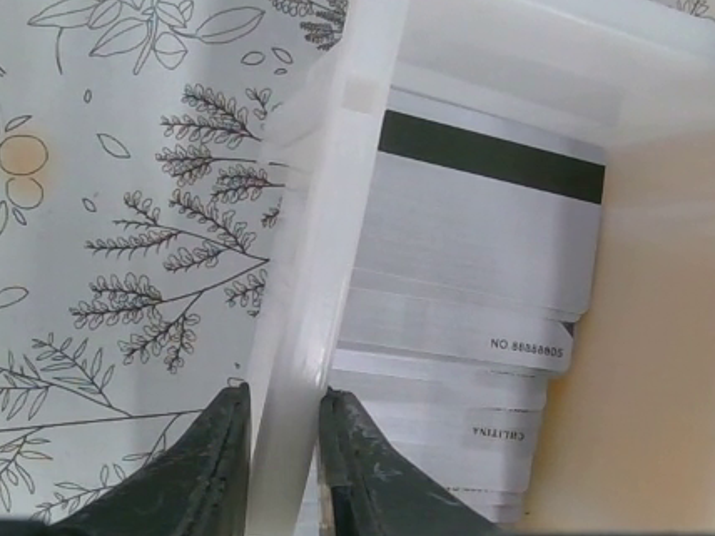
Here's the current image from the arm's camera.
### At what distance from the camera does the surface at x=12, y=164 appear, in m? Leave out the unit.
0.188

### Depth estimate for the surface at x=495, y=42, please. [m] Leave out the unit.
0.178

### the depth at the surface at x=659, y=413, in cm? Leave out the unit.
19.4

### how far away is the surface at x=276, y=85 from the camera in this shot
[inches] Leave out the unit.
8.3

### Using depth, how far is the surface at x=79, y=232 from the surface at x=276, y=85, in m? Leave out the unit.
0.070

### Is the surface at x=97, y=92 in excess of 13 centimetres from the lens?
Yes.

